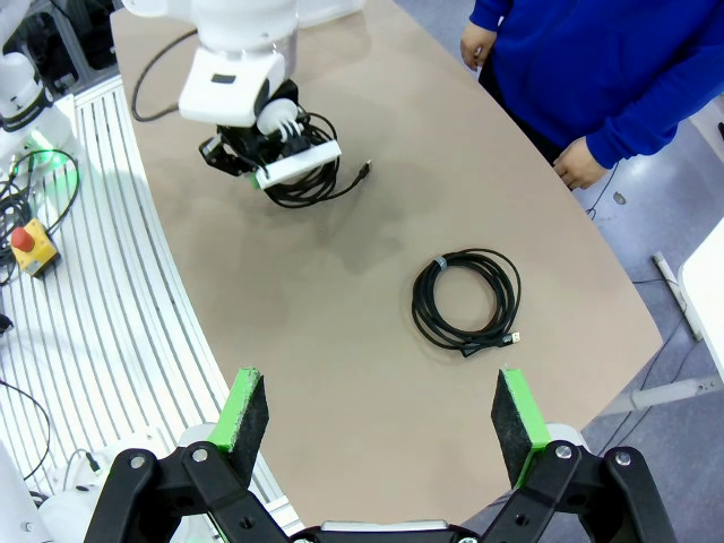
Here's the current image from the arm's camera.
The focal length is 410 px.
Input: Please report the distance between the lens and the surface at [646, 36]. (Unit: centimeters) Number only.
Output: 45
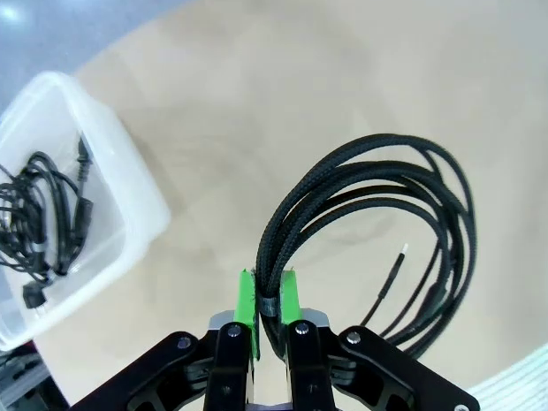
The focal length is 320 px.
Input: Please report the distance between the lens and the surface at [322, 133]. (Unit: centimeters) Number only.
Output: 33
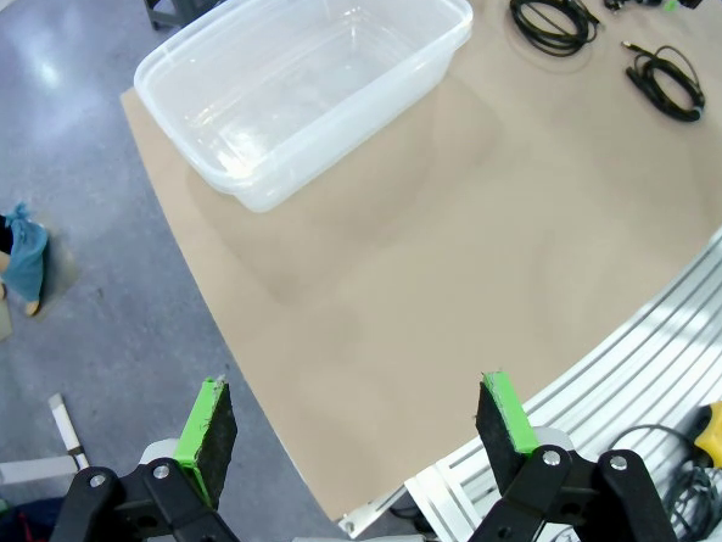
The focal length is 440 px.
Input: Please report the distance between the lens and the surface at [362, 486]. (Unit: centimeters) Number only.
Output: 39
